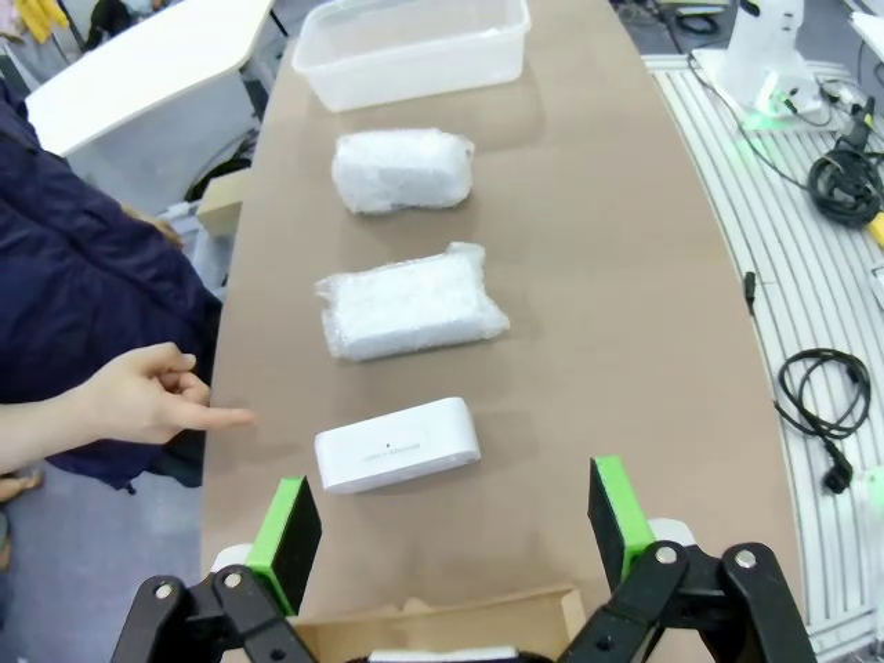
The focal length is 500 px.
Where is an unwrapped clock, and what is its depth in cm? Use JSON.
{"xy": [398, 446], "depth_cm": 39.6}
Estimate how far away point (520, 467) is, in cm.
44.5
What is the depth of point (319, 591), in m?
0.425
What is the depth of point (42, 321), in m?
0.414
